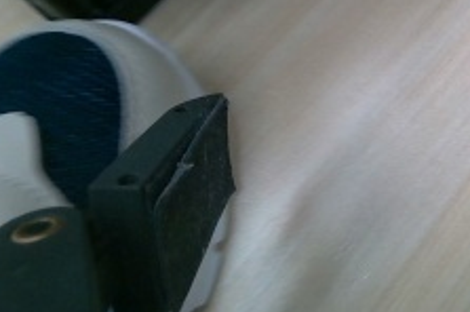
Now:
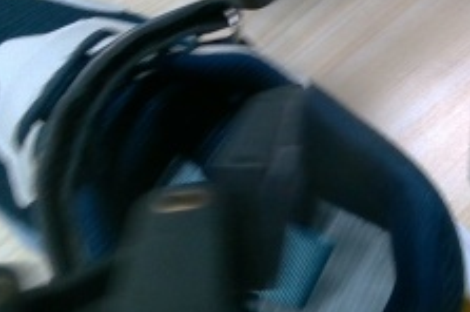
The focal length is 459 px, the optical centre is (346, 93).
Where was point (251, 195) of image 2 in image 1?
on the gripper
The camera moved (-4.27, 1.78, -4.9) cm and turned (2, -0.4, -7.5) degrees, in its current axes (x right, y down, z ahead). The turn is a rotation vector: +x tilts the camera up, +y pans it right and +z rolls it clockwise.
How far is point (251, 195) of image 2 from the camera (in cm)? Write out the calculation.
Same point in image 1: it moves with the camera, so can't triangulate
Depth ≈ 7.0 cm
